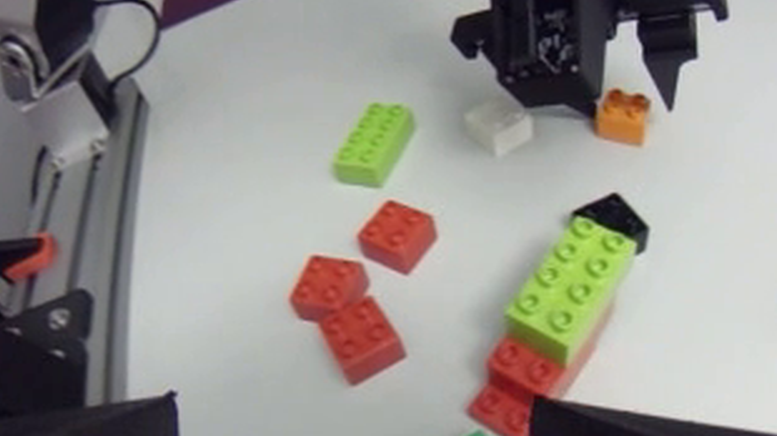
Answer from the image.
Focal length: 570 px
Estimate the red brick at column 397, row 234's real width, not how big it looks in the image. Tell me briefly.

Probably around 3.3 centimetres.

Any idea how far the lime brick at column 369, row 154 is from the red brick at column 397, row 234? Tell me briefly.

7.4 centimetres

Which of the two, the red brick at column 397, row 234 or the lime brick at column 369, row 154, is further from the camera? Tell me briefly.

the lime brick

